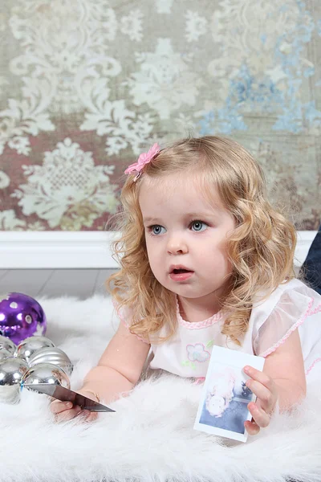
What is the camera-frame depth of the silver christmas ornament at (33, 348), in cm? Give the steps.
Edge pixels: (16, 356), (48, 339)
Actual size parallel to the image plane ≈ 7.1 cm
Size in pixels = √((48 − 16)² + (356 − 339)²) = 36 px
Focal length ≈ 600 px
Depth = focal length × actual size / size in pixels = 600 × 7.1 / 36 = 118.3 cm
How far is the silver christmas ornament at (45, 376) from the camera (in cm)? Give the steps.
Edge pixels: (22, 379), (69, 380)
Actual size parallel to the image plane ≈ 7.6 cm
Size in pixels = √((69 − 22)² + (380 − 379)²) = 47 px
Depth = focal length × actual size / size in pixels = 600 × 7.6 / 47 = 97.0 cm
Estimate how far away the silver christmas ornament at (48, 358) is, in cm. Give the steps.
Edge pixels: (28, 358), (72, 369)
Actual size parallel to the image plane ≈ 8.1 cm
Size in pixels = √((72 − 28)² + (369 − 358)²) = 45 px
Depth = focal length × actual size / size in pixels = 600 × 8.1 / 45 = 108.0 cm
